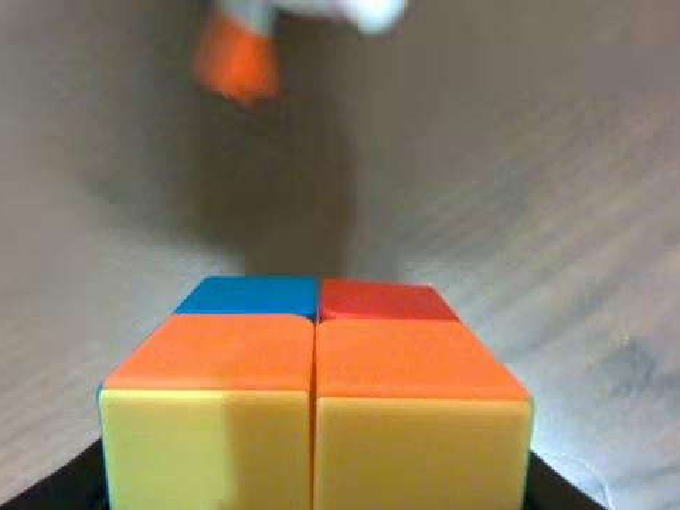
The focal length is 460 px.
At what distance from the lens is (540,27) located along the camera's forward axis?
13.2cm

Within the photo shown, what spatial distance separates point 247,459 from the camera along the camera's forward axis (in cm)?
5.9

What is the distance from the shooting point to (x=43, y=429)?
151 mm

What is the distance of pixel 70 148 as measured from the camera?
133 millimetres

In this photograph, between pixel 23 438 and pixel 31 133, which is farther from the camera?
pixel 23 438

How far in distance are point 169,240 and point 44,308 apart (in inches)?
1.90

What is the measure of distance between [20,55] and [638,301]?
20.2 cm

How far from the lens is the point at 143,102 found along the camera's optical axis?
0.430 feet

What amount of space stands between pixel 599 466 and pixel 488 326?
0.067 m

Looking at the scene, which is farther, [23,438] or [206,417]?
[23,438]

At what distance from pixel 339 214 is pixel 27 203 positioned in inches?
3.81

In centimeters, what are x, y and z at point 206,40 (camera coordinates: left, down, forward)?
(3.8, -6.1, 12.8)

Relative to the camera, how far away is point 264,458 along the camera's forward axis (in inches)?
2.32

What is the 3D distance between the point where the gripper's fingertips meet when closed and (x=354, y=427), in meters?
0.040

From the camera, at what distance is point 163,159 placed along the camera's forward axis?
135mm

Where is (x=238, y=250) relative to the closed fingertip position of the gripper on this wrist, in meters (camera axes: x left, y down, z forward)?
(0.025, -0.036, 0.047)

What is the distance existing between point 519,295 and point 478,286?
0.013 metres

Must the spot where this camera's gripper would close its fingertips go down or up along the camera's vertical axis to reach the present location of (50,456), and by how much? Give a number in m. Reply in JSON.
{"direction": "down", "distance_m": 0.037}

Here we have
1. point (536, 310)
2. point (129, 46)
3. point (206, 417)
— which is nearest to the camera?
point (206, 417)

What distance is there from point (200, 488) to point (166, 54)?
0.117 metres

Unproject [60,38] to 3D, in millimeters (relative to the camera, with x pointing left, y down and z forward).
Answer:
(81, -62, 126)

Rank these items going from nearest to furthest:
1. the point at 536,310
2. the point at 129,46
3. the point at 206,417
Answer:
the point at 206,417
the point at 129,46
the point at 536,310

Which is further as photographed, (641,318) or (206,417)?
(641,318)

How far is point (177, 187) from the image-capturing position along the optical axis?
0.137m

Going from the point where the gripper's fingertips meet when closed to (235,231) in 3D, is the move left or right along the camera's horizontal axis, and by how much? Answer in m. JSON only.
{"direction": "left", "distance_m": 0.026}

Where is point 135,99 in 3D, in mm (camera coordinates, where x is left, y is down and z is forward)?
(60, -46, 131)

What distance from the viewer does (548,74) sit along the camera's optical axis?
135 millimetres
